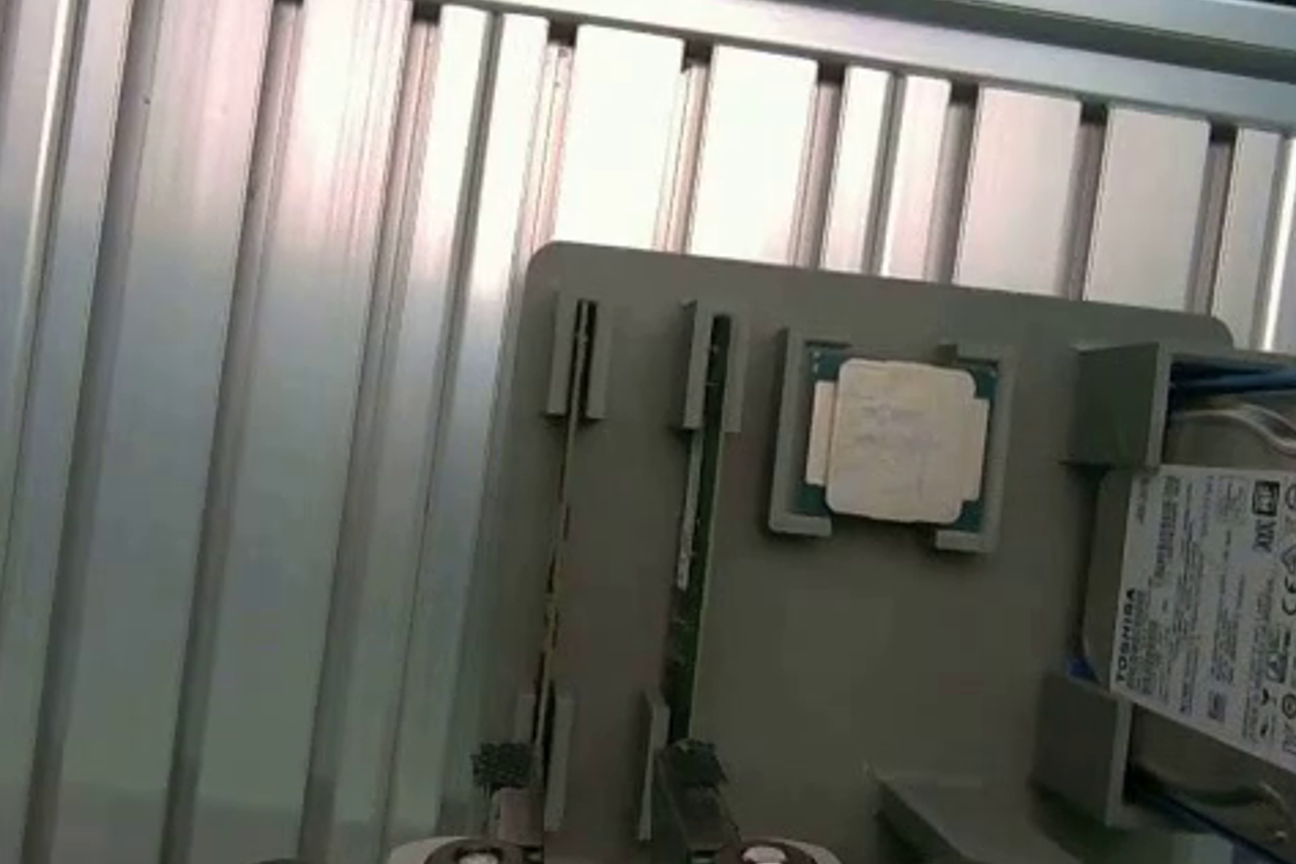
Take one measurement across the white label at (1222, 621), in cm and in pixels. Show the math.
Actual size: about 6.1 cm
Edges: (1210, 734), (1240, 471)
Size in pixels = sqrt((1240 - 1210)^2 + (734 - 471)^2) = 265 px
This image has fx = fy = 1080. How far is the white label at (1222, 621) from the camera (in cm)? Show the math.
Distance from the camera = focal length * actual size / size in pixels = 1080 * 6.1 / 265 = 24.9 cm
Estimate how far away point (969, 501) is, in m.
0.297
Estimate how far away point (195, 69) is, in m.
0.309
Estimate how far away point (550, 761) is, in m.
0.289
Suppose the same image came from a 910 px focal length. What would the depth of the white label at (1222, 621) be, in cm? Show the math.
Distance from the camera = focal length * actual size / size in pixels = 910 * 6.1 / 265 = 20.9 cm
